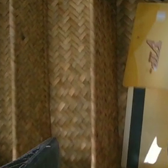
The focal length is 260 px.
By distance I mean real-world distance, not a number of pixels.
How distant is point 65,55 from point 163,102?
0.12 metres

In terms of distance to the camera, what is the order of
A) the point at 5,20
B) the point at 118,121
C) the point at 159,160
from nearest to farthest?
the point at 159,160 < the point at 118,121 < the point at 5,20

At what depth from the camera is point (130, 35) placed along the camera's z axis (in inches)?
10.77

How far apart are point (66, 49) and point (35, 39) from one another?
3.5cm

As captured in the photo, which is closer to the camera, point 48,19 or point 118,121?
point 118,121

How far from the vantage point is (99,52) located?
24.1cm

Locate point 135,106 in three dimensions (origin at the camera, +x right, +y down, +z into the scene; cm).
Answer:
(5.3, 2.4, 26.4)

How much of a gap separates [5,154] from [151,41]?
0.747 feet

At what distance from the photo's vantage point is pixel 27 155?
0.376 feet

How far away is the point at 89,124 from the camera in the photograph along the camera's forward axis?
28.9cm

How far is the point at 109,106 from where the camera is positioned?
0.26m

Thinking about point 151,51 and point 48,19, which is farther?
point 48,19

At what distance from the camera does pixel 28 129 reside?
0.29 m

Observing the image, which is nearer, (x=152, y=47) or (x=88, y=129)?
(x=152, y=47)

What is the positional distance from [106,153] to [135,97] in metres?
0.07

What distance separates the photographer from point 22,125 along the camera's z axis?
0.28 metres

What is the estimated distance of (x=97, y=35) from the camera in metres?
0.24

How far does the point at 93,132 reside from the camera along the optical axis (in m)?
0.23

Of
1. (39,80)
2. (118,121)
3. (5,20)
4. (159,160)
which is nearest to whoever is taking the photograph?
(159,160)

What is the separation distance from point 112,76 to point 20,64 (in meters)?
0.10

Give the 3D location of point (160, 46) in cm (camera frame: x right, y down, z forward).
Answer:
(7.7, -3.7, 25.7)

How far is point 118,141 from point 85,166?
52 millimetres

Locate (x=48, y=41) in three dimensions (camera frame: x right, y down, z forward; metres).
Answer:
(-0.040, -0.050, 0.322)
